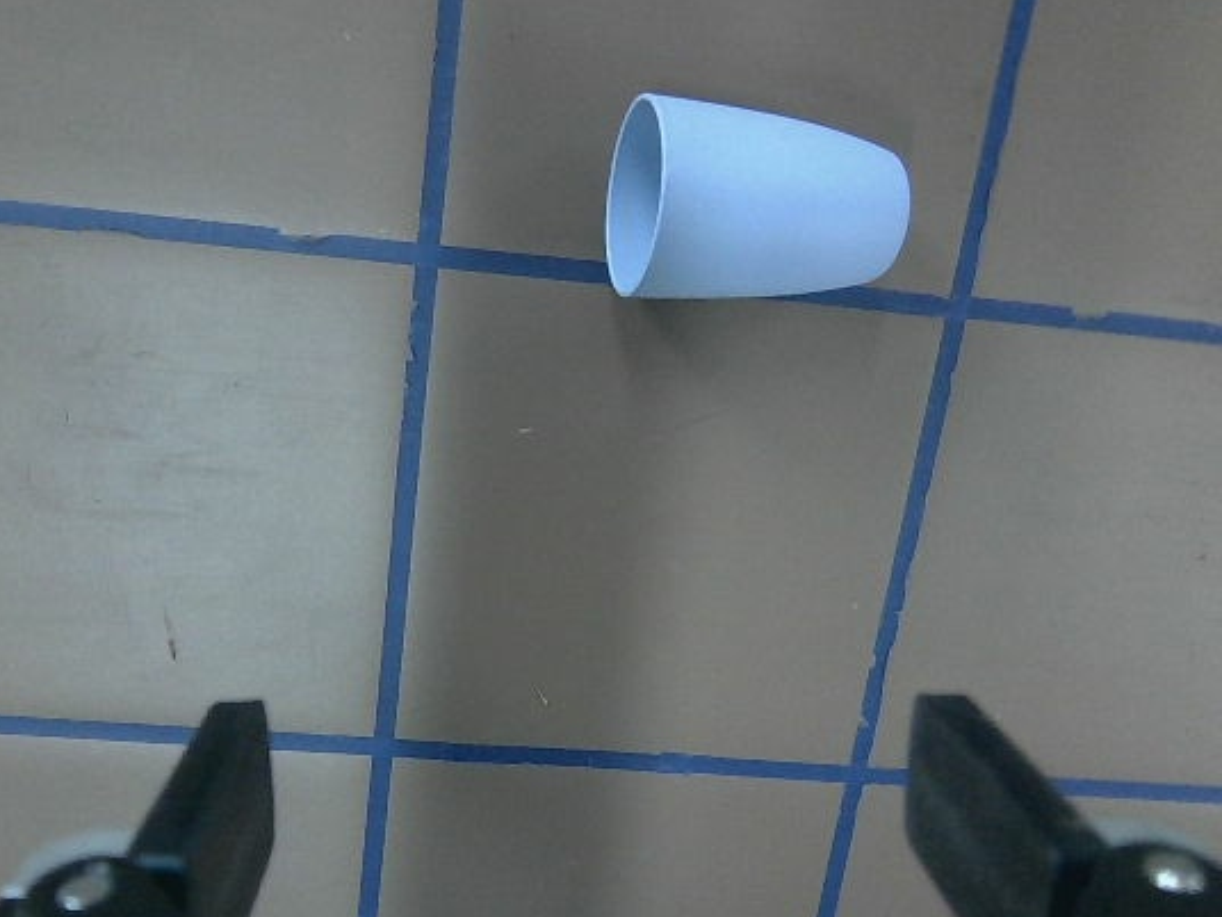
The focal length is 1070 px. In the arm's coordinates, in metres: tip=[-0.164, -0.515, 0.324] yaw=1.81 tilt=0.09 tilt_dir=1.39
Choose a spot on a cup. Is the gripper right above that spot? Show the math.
Cup: at (732, 201)
Where the gripper would land: (492, 372)
Error right in the image: about 0.086 m
Error up in the image: about 0.073 m
Image right, in the arm's axes = (cos(yaw), sin(yaw)) = (cos(1.81), sin(1.81)) = (-0.237, 0.972)
Image up, in the arm's axes = (-sin(yaw), cos(yaw)) = (-0.972, -0.237)
Move = error right * image right + error up * image up = 0.086 * (-0.237, 0.972) + 0.073 * (-0.972, -0.237) = (-0.091, 0.066) m
Target = tip + move = (-0.164, -0.515) + (-0.091, 0.066) = (-0.255, -0.449) m
Distance to move = sqrt((-0.091)^2 + 0.066^2) = 0.112 m
Lined up (within 0.02 m)? 0.112 >= 0.02, so no
